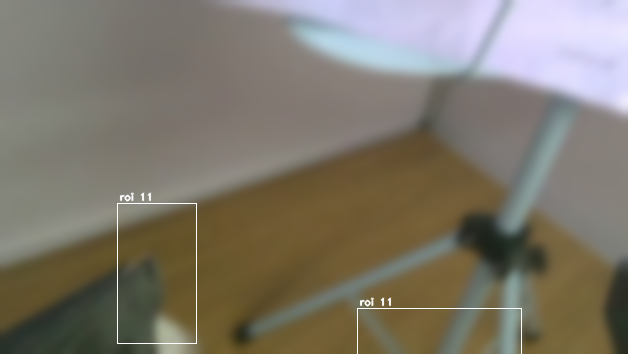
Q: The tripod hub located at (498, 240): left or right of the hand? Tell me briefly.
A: Right, as far as I can tell.
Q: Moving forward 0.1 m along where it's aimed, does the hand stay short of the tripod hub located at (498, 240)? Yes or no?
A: Yes.
